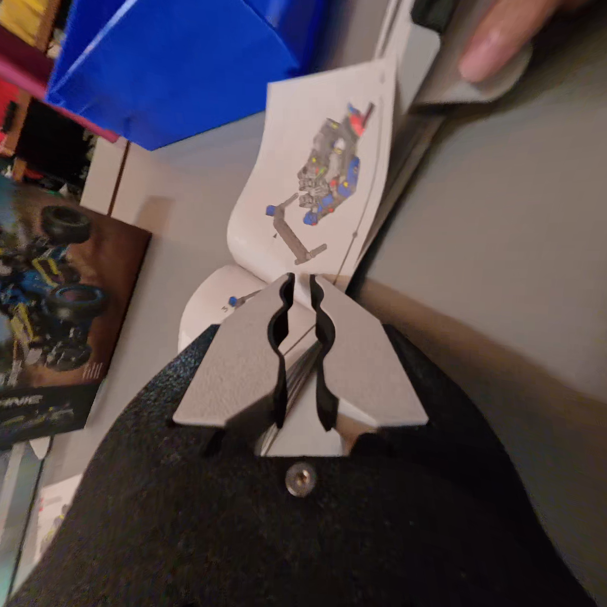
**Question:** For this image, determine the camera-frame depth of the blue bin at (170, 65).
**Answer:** 19.7 centimeters

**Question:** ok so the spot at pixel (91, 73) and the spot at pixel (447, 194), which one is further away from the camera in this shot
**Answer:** the spot at pixel (91, 73)

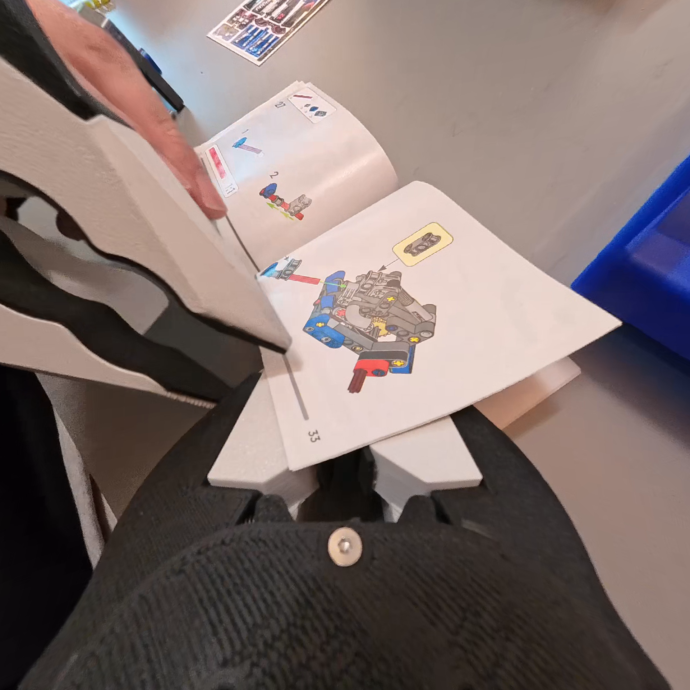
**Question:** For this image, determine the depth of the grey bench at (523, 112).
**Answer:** 17.0 centimeters

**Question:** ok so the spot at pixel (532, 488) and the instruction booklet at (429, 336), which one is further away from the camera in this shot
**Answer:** the instruction booklet at (429, 336)

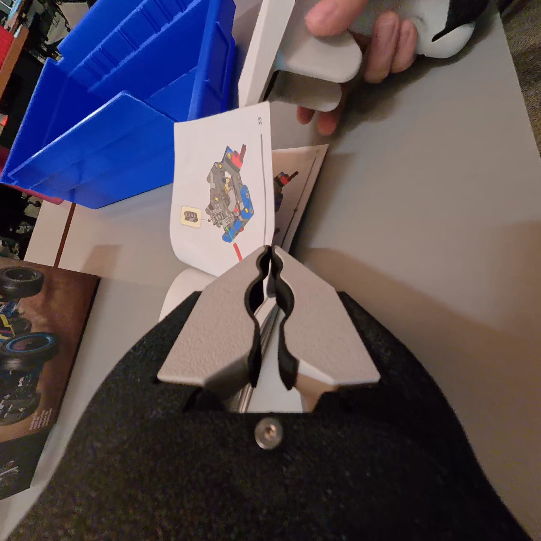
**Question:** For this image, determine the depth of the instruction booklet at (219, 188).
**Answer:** 16.3 centimeters

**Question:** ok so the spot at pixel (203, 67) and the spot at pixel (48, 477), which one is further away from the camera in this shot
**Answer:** the spot at pixel (48, 477)

